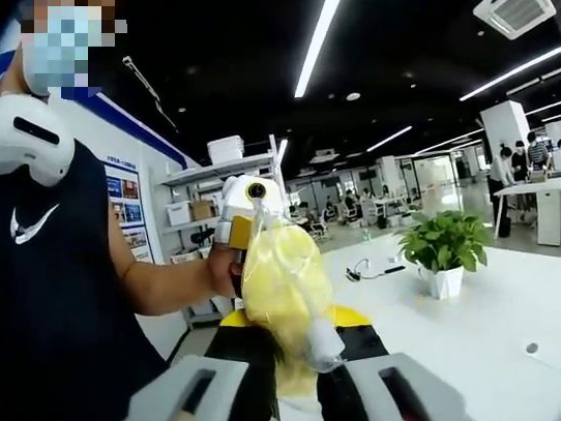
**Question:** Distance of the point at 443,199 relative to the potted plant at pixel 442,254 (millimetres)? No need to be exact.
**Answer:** 5567 millimeters

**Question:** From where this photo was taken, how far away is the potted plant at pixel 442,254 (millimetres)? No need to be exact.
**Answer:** 512 millimeters

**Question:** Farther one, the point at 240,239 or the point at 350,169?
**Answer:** the point at 350,169

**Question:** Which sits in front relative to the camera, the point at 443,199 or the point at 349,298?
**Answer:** the point at 349,298

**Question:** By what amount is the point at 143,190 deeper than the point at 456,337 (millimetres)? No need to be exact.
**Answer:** 1694 millimeters

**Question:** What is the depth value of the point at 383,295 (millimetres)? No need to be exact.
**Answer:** 801 millimeters

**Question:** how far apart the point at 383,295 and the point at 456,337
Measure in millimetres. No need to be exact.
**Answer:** 430 millimeters

